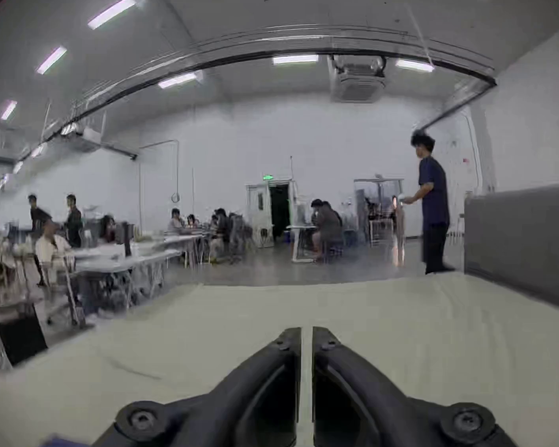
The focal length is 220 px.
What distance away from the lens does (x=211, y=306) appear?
1039mm

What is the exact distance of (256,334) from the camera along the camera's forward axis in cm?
74.4

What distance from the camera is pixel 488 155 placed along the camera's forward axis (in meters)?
5.111

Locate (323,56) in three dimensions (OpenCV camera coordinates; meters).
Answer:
(1.096, -4.650, 5.046)

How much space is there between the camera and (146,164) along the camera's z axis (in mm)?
7668

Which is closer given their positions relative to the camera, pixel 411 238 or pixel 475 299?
pixel 475 299

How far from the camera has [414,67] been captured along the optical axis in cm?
475.1

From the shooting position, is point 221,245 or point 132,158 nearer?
point 221,245

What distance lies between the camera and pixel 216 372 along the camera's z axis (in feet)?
1.690

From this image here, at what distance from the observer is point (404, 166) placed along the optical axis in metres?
6.732

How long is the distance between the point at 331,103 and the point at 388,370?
8055 mm

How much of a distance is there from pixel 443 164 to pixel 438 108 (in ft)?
7.412

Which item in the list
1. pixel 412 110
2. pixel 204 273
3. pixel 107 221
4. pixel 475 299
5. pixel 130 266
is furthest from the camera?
pixel 412 110

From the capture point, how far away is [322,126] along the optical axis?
700.7 cm

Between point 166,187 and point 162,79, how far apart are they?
15.770ft

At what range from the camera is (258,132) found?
722.8cm

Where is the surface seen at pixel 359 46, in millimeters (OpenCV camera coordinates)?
(1799, -4379, 4150)

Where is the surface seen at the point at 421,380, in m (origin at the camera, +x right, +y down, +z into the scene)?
(0.334, 0.384, 0.379)

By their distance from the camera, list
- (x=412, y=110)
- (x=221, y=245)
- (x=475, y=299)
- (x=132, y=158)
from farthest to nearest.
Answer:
(x=132, y=158), (x=412, y=110), (x=221, y=245), (x=475, y=299)

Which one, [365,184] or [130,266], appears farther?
[365,184]

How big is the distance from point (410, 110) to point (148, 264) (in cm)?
885.0

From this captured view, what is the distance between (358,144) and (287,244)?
4088mm

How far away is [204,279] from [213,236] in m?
1.519
